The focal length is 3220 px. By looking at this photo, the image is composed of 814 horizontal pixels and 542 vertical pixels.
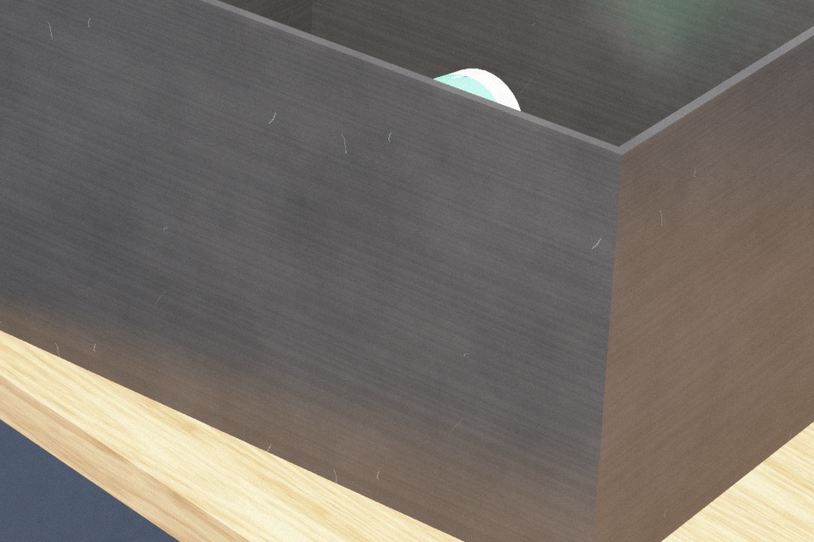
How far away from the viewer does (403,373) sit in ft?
4.699

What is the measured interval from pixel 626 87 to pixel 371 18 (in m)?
0.168

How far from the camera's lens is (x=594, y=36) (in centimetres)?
167.7

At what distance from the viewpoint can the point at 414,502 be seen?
1.460 metres

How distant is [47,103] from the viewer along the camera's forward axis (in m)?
1.510

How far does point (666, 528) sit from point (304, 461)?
0.172m

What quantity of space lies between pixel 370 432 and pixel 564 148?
201 mm

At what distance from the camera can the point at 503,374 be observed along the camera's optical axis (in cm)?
139.4

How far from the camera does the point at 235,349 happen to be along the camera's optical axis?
4.905ft

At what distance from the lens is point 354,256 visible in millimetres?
1423

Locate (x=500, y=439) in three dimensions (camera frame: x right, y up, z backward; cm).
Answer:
(4.1, -7.4, -141.0)

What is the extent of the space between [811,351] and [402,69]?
0.275 metres

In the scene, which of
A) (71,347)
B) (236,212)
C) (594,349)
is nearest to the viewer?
(594,349)

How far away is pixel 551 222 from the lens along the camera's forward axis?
52.89 inches

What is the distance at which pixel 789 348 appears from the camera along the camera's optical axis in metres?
1.498

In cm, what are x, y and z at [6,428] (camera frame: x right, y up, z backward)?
(-38.1, -15.0, -306.4)

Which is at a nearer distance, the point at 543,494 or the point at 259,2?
the point at 543,494

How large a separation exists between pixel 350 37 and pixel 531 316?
448 millimetres

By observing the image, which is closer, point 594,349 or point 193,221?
point 594,349

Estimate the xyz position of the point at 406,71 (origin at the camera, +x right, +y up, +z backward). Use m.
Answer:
(0.000, 0.085, -1.366)

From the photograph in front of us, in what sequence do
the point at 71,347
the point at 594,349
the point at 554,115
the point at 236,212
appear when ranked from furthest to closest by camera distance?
1. the point at 554,115
2. the point at 71,347
3. the point at 236,212
4. the point at 594,349

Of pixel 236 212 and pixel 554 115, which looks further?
pixel 554 115

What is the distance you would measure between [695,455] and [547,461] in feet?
0.292
